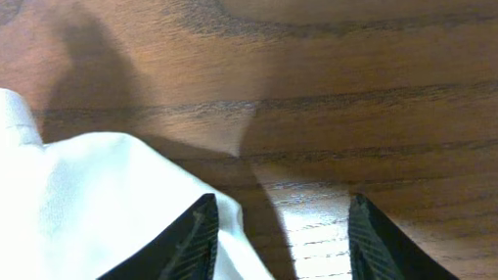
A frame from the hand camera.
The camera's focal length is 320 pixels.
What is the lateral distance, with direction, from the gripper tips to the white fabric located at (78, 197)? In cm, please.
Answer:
Left 7.7 cm.
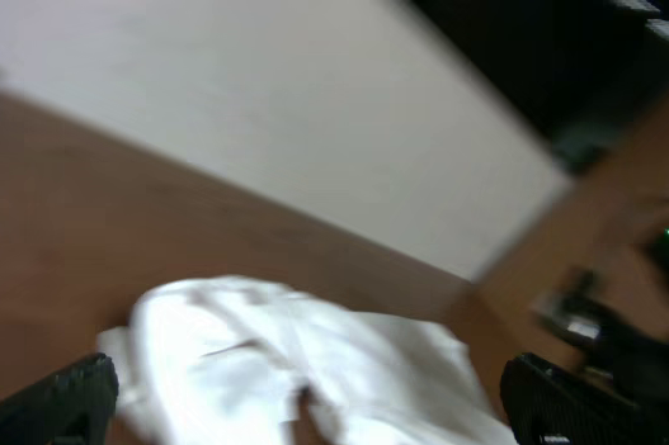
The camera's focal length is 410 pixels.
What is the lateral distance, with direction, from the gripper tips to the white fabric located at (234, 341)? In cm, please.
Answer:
Left 6.3 cm.
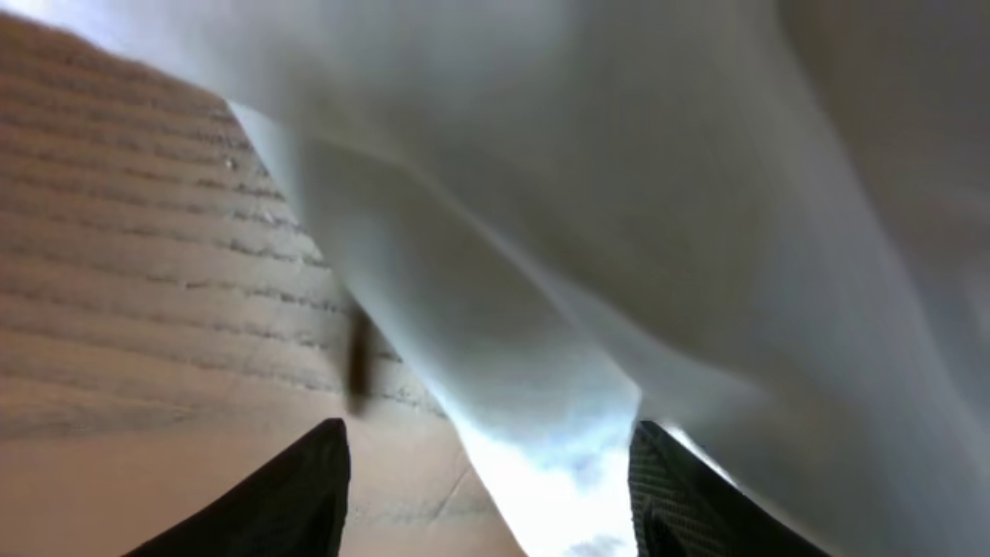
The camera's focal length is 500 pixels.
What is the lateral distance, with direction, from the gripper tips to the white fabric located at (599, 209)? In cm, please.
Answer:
Right 1.8 cm.
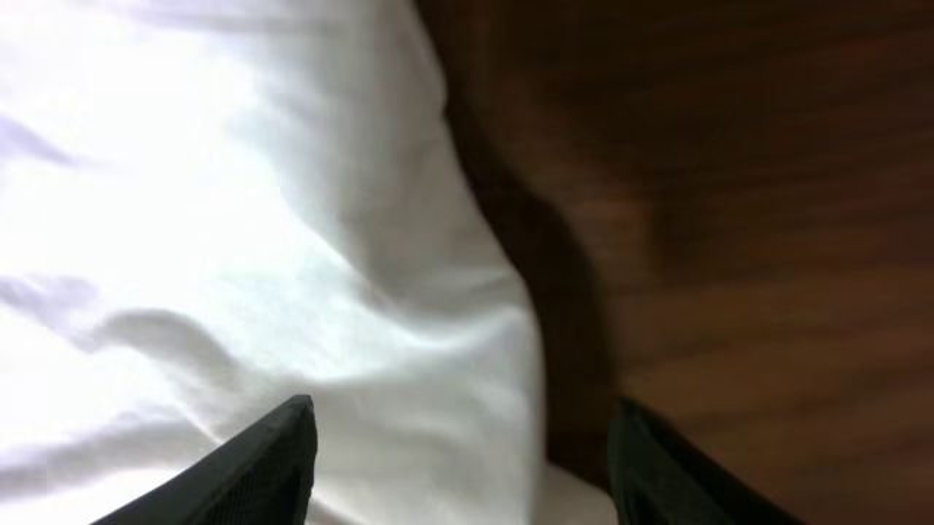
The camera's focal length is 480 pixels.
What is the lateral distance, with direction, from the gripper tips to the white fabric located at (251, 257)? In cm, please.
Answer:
Left 6.2 cm.
